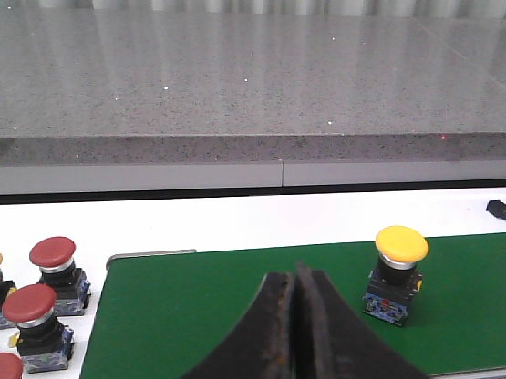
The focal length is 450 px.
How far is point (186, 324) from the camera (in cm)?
35.0
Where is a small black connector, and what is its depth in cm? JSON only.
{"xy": [497, 207], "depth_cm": 60.1}
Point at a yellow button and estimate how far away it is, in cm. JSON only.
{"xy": [399, 243], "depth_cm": 33.0}
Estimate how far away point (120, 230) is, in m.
0.545
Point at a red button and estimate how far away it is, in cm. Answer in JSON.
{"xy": [51, 252], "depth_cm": 40.1}
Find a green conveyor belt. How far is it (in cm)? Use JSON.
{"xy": [499, 302], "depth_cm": 38.0}
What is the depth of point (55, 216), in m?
0.560
